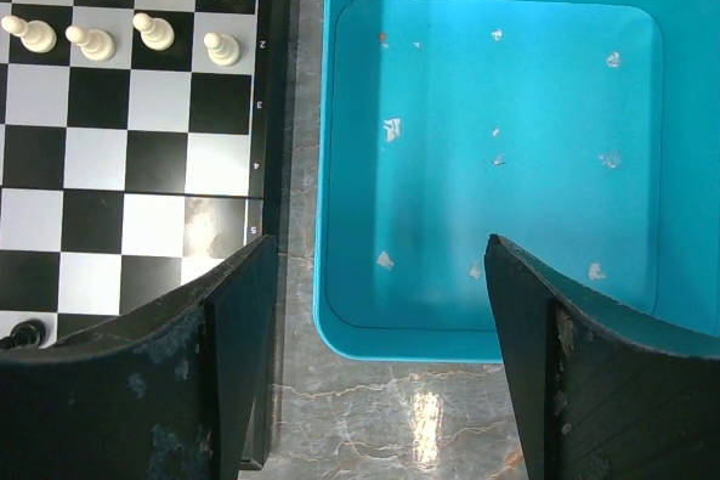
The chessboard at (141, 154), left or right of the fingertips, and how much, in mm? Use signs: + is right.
-123

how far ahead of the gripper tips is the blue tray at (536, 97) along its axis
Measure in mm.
123

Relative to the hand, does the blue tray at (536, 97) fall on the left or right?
right

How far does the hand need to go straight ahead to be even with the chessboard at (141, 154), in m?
0.089

